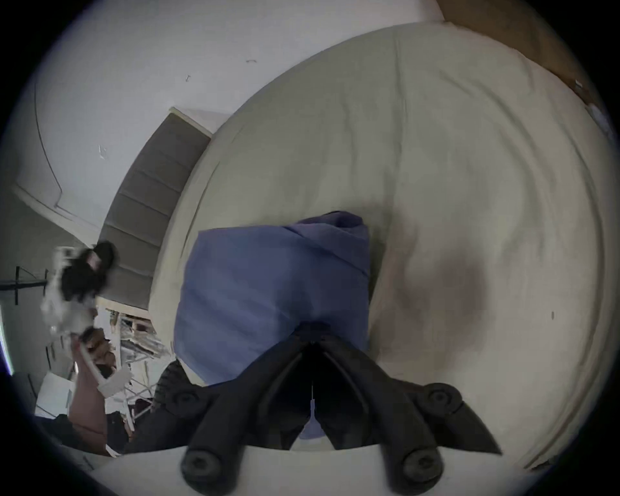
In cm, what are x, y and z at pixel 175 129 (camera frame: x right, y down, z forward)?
(-82.9, -73.5, 77.1)

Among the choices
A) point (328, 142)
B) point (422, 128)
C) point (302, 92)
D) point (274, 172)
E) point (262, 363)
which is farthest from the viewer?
point (302, 92)

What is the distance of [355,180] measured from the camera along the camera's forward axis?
0.156 metres

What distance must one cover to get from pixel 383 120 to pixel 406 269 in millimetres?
164

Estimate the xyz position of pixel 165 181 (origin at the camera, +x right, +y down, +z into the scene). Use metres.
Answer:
(-0.788, -0.365, 0.751)

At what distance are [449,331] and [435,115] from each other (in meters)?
0.193

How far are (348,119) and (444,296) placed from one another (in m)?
0.222

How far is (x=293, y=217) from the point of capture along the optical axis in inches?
7.33

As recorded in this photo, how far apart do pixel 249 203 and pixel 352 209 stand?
0.543 ft

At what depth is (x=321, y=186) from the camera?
17.8 cm

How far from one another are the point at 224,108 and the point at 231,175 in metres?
0.919

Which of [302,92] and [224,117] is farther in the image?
[224,117]

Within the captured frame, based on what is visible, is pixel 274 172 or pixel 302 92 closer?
pixel 274 172

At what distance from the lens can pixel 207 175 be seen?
51.1 centimetres

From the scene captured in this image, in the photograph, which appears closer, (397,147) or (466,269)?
(466,269)

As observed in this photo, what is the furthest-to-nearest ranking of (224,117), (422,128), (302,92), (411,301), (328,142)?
(224,117), (302,92), (328,142), (422,128), (411,301)

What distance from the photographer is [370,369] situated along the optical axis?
2.35 inches

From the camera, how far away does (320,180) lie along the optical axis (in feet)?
0.597

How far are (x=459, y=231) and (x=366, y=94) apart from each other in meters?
0.233

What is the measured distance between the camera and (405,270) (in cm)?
10.9

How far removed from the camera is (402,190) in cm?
12.7

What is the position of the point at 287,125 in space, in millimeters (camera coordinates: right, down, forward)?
(-41, -221, 282)

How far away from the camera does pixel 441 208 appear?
10.5cm
